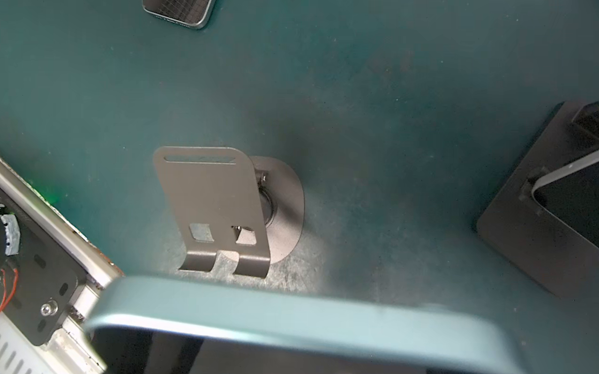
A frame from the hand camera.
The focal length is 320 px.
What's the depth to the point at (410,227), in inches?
Its depth is about 9.6 inches.

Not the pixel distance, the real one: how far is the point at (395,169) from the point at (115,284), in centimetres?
Just about 22.4 centimetres.

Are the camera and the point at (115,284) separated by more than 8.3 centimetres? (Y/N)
N

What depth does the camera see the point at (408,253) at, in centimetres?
About 24.4 centimetres.

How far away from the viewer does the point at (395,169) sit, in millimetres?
247 millimetres or so.

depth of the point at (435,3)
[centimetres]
Estimated at 24.5 centimetres.

